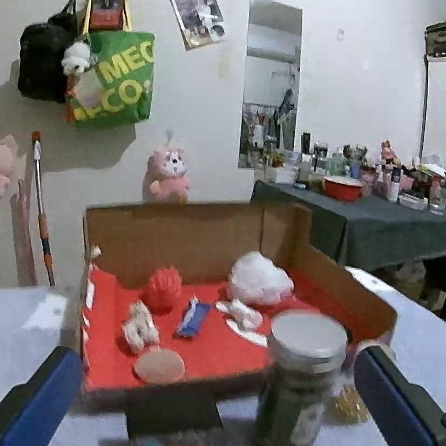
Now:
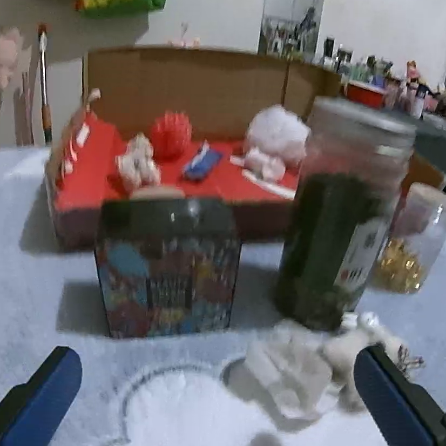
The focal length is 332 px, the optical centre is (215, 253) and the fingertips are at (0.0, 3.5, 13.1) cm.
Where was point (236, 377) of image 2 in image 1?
out of view
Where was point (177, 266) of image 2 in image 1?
out of view
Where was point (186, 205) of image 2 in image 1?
[185, 395]
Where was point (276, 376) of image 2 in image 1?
out of view
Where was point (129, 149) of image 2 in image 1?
[132, 316]
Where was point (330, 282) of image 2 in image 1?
[288, 441]
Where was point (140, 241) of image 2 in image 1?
[157, 434]
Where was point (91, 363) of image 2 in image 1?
out of view
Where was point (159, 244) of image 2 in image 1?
[169, 436]
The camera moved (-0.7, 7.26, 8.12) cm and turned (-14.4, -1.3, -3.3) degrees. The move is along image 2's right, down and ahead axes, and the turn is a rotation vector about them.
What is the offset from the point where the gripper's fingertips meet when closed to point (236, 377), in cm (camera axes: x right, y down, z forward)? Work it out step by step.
In image 1: out of view, so can't triangulate
Depth ≈ 15.9 cm
Right of the camera ≈ 1.1 cm
Down from the camera ≈ 6.2 cm
Offset = (right, down, depth) - fingertips = (1.1, 6.2, 15.9) - (0.0, 3.5, 13.1) = (1.1, 2.7, 2.8) cm
Between the fingers? no
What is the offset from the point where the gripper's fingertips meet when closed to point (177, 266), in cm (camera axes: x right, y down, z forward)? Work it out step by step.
In image 1: out of view, so can't triangulate
Depth ≈ 15.1 cm
Right of the camera = (x - centre x) · depth / focal length = (177 - 215) · 15.1 / 332 = -1.7 cm
Down from the camera = (y - centre y) · depth / focal length = (266 - 253) · 15.1 / 332 = 0.6 cm
Offset = (right, down, depth) - fingertips = (-1.7, 0.6, 15.1) - (0.0, 3.5, 13.1) = (-1.7, -2.9, 2.0) cm
Between the fingers? no
